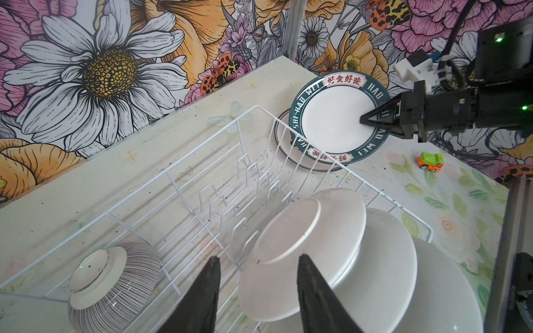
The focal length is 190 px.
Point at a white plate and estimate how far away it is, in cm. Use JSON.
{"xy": [319, 227], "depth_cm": 20.6}
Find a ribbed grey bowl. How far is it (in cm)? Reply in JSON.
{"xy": [106, 317], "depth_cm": 22.3}
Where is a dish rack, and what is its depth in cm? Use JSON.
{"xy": [200, 211], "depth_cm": 35.6}
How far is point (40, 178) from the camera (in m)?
0.391
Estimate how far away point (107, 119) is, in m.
0.416
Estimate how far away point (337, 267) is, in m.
0.166
